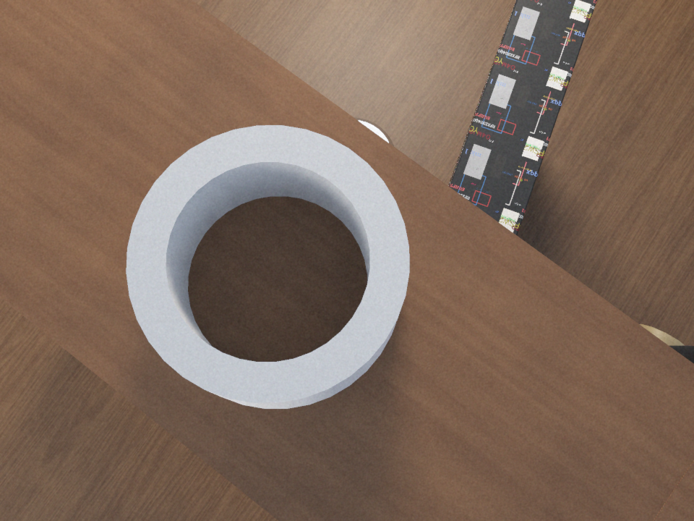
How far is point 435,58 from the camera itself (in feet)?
3.096

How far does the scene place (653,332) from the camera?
0.765 metres

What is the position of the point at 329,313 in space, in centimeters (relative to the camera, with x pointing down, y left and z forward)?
(2.2, 0.7, 38.7)

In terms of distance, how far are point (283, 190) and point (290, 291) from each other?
0.043 m

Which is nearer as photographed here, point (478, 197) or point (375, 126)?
point (478, 197)

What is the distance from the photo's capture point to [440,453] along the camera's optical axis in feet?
1.231

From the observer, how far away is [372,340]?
13.24 inches

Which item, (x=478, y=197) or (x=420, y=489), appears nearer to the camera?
(x=420, y=489)

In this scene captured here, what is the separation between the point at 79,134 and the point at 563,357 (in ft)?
0.750

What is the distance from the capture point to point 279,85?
0.407m

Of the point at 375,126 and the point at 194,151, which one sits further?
the point at 375,126

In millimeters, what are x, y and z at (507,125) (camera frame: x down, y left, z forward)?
(-91, -109, 625)

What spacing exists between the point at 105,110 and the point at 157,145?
0.028 m

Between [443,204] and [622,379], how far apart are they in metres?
0.104

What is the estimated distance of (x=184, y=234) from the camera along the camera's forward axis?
0.365 m

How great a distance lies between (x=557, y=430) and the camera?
1.236 ft

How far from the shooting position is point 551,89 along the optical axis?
24.81 inches
